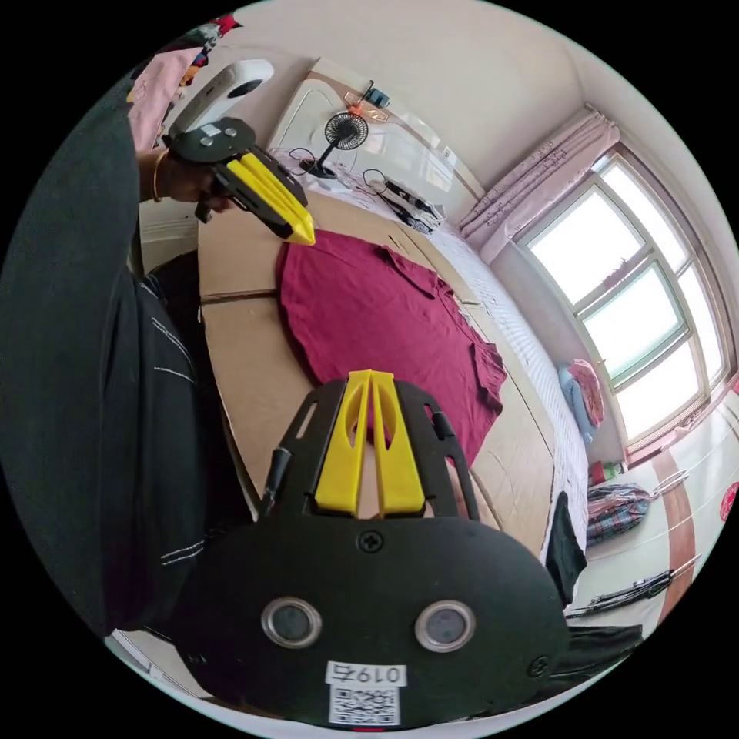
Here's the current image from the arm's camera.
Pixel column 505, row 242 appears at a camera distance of 2.35 m.
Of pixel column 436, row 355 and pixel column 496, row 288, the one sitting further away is pixel column 496, row 288.
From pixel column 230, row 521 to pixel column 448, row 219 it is 3.49 m.
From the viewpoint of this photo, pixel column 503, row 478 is 0.48 m away.
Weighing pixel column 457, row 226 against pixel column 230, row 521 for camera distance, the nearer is pixel column 230, row 521.
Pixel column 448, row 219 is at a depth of 2.46 m.
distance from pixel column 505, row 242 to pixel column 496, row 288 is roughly 0.98 m
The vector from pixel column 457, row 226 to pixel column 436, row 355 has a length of 3.17 m.
